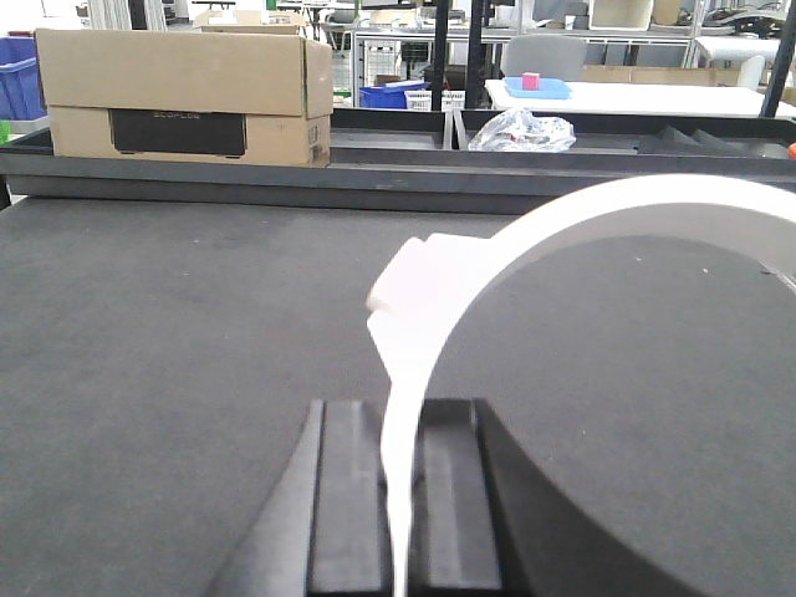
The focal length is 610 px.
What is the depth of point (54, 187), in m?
1.132
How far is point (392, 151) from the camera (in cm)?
128.2
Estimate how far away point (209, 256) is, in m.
0.915
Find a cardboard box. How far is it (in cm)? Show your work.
Pixel: (174, 95)
Edge pixels: (181, 159), (185, 32)
Apparent span = √((185 - 181)² + (159 - 32)²) = 127 px
Physical span ≈ 21.9 cm
Distance = focal length · physical span / apparent span = 610 · 21.9 / 127 = 105.2 cm
